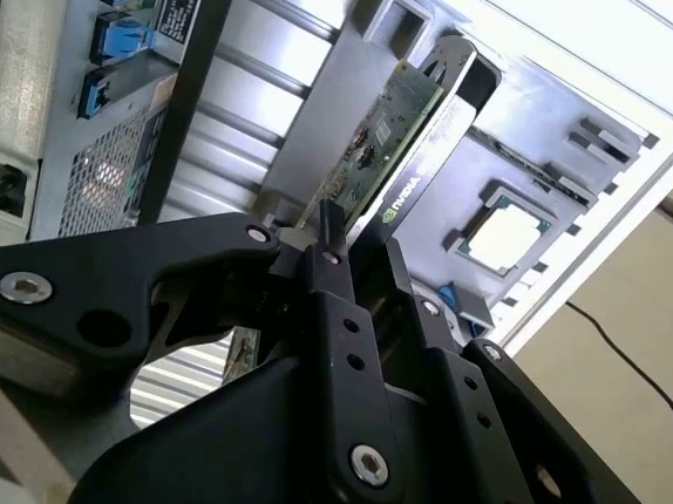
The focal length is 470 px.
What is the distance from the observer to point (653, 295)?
1.420 m

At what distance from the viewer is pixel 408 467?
0.241 feet

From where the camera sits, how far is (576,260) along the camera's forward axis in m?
0.375

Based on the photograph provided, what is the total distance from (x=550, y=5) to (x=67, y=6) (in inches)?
10.53

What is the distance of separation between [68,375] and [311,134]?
0.275m

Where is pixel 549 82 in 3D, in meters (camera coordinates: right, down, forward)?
(0.137, -0.109, 0.298)

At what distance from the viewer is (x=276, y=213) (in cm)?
32.5

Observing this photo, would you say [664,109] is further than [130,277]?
Yes

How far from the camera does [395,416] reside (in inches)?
3.25

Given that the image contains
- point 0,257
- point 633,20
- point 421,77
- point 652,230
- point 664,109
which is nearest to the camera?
point 0,257

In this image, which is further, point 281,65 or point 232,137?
point 232,137

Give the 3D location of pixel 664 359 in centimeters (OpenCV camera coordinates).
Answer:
(111.3, 36.4, 155.9)

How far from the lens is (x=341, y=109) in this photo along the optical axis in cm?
30.9

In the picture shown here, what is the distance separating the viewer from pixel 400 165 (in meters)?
0.135

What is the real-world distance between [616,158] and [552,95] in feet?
0.190

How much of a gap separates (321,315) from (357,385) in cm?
1.8

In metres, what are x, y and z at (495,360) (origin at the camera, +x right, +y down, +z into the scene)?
(0.038, 0.026, 0.110)

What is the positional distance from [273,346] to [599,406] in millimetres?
1913

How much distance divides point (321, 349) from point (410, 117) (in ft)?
0.271

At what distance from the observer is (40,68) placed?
5.47 inches

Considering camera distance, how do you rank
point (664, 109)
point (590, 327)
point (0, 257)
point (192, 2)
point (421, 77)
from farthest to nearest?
point (590, 327) → point (664, 109) → point (192, 2) → point (421, 77) → point (0, 257)

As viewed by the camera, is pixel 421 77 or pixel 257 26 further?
pixel 257 26

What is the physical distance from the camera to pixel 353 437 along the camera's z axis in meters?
0.065
